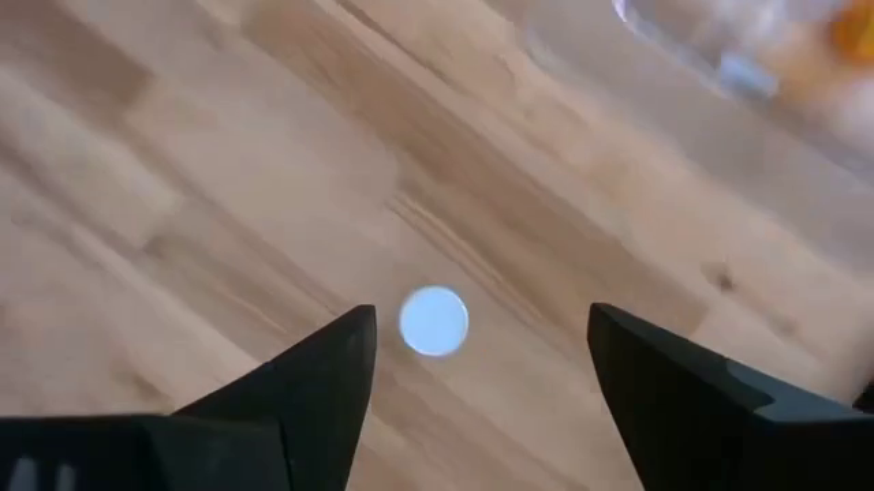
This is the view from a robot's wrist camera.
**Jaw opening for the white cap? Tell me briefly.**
It's about 3.5 cm across.

